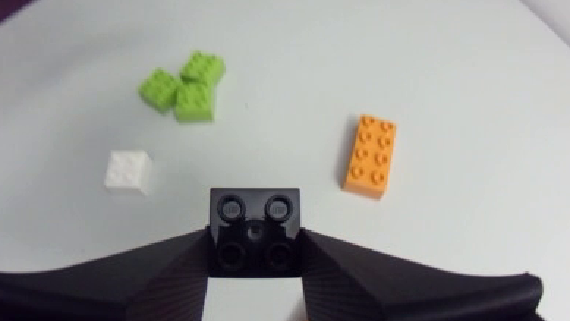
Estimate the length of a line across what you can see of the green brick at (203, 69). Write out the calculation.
Real size ≈ 3.6 cm
Edge pixels: (185, 64), (222, 74)
Apparent size = √((222 − 185)² + (74 − 64)²) = 38 px
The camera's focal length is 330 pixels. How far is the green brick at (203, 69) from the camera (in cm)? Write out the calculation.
Distance from the camera = focal length × real size ÷ apparent size = 330 × 3.6 ÷ 38 = 31.3 cm
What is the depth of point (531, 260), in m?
0.21
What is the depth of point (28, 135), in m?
0.30
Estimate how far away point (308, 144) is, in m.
0.28
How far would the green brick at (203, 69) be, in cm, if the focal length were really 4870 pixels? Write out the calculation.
Distance from the camera = focal length × real size ÷ apparent size = 4870 × 3.6 ÷ 38 = 461.4 cm
